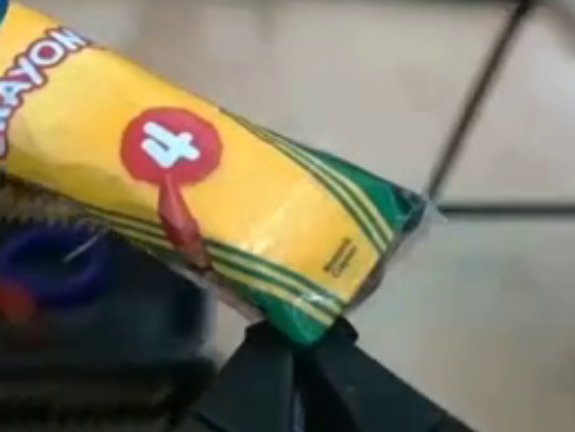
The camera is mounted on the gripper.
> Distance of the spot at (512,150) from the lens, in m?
~0.485 meters
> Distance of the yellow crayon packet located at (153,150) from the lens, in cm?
~10.4 centimeters
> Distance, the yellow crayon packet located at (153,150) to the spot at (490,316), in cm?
~30.0 centimeters
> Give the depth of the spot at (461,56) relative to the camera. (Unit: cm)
~56.8 centimeters
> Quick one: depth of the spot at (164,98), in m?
~0.109 meters
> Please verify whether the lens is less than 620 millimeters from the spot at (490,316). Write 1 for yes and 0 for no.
1
